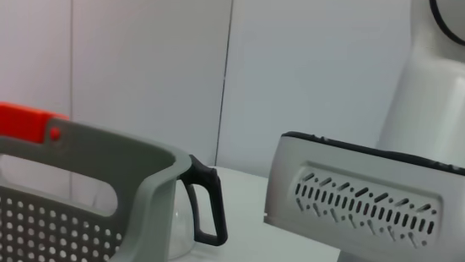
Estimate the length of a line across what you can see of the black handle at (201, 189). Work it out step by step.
Real size: about 11.1 cm
Endpoints: (193, 156), (216, 245)
Size in pixels = sqrt((216 - 193)^2 + (245 - 156)^2) = 92 px
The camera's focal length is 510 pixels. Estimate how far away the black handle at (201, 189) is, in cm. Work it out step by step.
Depth = focal length * real size / size in pixels = 510 * 11.1 / 92 = 61.5 cm
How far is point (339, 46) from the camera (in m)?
0.873
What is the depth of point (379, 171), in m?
0.243
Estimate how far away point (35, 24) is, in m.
0.514
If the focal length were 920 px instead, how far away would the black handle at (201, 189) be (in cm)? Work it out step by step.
Depth = focal length * real size / size in pixels = 920 * 11.1 / 92 = 111.0 cm
